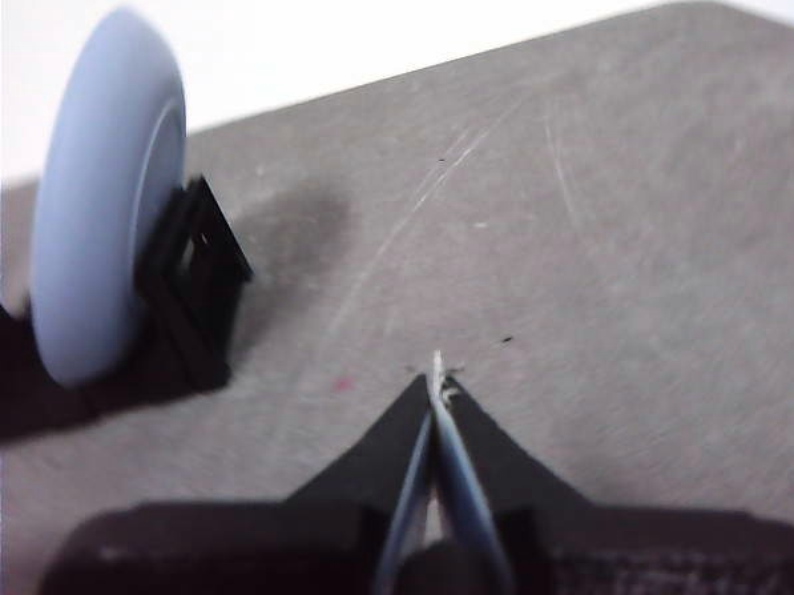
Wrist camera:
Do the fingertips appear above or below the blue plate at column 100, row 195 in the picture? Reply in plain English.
In the picture, the fingertips are below the blue plate at column 100, row 195.
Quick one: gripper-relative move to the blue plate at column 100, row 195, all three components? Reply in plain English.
Go 5.4 in left, 0.5 in up and 5.0 in forward.
